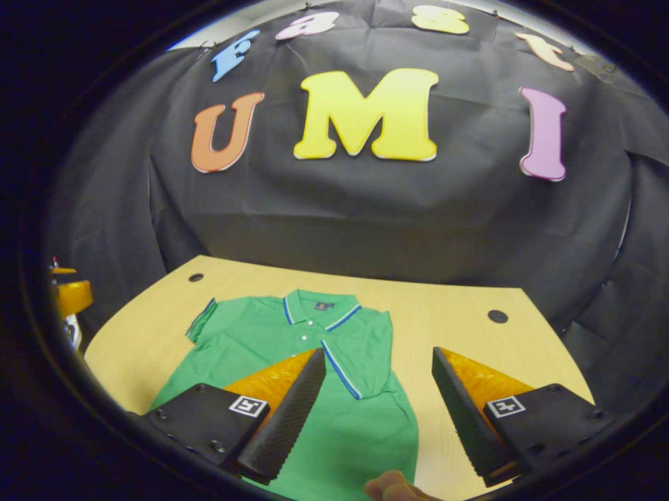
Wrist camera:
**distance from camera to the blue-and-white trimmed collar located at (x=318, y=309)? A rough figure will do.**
483 millimetres

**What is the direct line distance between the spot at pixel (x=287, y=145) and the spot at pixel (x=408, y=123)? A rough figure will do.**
319 millimetres

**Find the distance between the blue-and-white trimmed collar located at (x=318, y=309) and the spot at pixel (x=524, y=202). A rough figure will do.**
581 millimetres

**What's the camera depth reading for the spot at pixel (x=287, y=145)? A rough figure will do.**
539 millimetres

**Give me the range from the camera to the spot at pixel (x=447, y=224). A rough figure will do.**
485 millimetres

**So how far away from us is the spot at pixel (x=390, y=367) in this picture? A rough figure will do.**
314 millimetres

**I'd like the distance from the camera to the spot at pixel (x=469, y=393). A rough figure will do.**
69 millimetres

